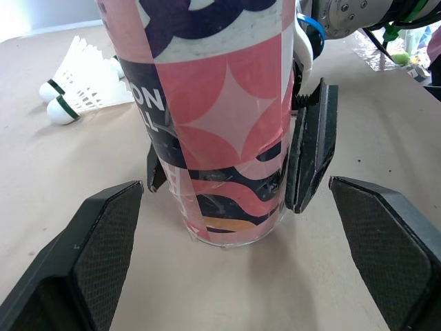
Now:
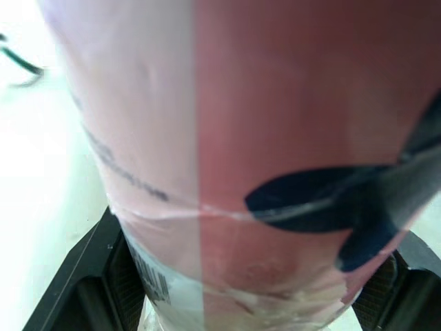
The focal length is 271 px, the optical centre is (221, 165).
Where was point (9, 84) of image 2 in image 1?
[50, 124]
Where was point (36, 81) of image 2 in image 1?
[69, 124]
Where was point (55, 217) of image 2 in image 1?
[33, 216]
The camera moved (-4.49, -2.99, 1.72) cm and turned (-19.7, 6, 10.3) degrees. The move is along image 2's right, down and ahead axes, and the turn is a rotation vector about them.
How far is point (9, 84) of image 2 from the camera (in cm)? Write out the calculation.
In image 1: (50, 124)
Lens distortion: small
With the camera's turn undone = (50, 124) rotated by (19.7, -6, -10.3) degrees = (-29, 54)
Shift in x = -29 - 9 = -38 px
Pixels from centre = -29 - 221 = -250 px
Depth = (focal length · move right - pixels from centre · move ahead) / shift = (271 · (-4.49) - (-250) · 1.72) / (-38) = (-1216.79 - (-430)) / (-38) = -786.79 / (-38) = 20.7 cm
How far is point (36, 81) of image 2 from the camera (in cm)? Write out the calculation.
In image 1: (69, 124)
Lens distortion: small
With the camera's turn undone = (69, 124) rotated by (19.7, -6, -10.3) degrees = (-5, 50)
Shift in x = -5 - 36 = -41 px
Pixels from centre = -5 - 221 = -226 px
Depth = (focal length · move right - pixels from centre · move ahead) / shift = (271 · (-4.49) - (-226) · 1.72) / (-41) = (-1216.79 - (-388.72)) / (-41) = -828.07 / (-41) = 20.2 cm
